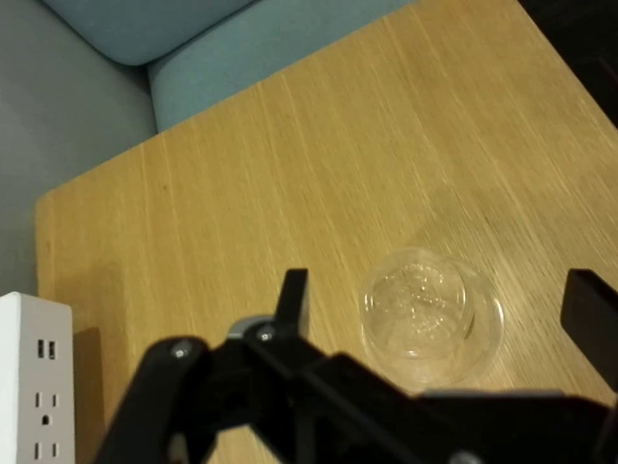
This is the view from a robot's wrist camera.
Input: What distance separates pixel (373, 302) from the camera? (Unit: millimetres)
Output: About 330 millimetres.
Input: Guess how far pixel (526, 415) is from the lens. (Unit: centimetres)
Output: About 8.7 centimetres.
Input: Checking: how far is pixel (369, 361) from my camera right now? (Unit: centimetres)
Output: About 31.7 centimetres.
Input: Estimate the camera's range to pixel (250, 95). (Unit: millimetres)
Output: About 444 millimetres.
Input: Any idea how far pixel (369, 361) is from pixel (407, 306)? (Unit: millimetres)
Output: About 45 millimetres.
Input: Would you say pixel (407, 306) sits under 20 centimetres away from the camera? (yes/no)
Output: No.
